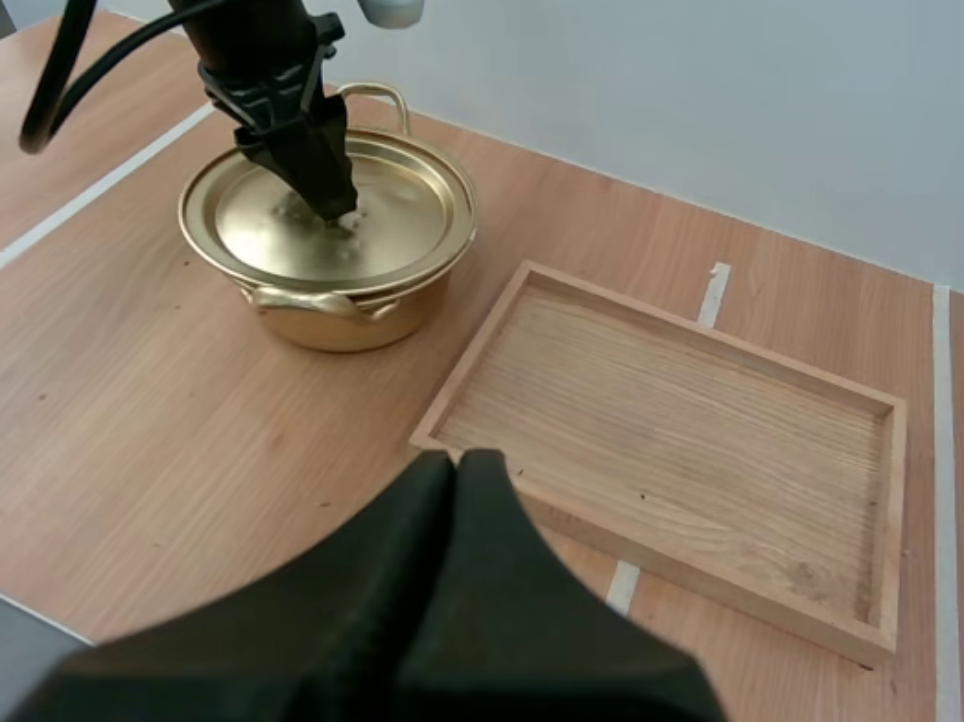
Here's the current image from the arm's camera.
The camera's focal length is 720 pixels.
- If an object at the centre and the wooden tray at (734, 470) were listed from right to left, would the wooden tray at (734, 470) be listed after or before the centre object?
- before
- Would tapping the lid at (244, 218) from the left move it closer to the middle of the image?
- yes
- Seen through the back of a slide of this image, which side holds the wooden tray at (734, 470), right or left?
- left
